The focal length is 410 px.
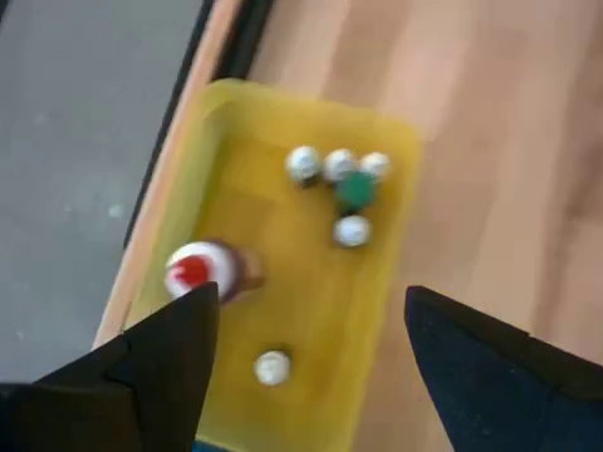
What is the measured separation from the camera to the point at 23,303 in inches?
43.52

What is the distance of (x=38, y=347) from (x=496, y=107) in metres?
1.26

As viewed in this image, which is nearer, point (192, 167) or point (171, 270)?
point (171, 270)

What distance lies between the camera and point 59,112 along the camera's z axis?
1186 millimetres

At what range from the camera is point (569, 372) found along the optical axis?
0.210 feet

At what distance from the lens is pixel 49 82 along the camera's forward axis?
120.3cm

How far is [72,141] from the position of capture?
3.838 ft

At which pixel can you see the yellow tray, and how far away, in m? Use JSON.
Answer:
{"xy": [246, 138], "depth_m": 0.283}

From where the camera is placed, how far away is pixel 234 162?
0.28 metres

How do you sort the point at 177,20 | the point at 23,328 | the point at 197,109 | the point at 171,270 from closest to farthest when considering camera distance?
the point at 171,270
the point at 197,109
the point at 23,328
the point at 177,20

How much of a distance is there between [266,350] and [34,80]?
1349 millimetres

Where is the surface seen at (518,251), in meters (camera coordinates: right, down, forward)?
(0.140, 0.017, 0.272)

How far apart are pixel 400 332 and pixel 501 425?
0.20 meters

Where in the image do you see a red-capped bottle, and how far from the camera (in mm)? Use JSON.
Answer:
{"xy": [200, 271], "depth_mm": 174}

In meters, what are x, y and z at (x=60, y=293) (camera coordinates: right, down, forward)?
(-0.683, 0.191, 1.105)

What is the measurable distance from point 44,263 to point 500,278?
3.995 feet

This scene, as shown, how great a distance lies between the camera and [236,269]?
0.645ft

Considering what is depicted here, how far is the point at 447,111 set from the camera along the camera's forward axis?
285 mm

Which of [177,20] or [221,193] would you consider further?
[177,20]
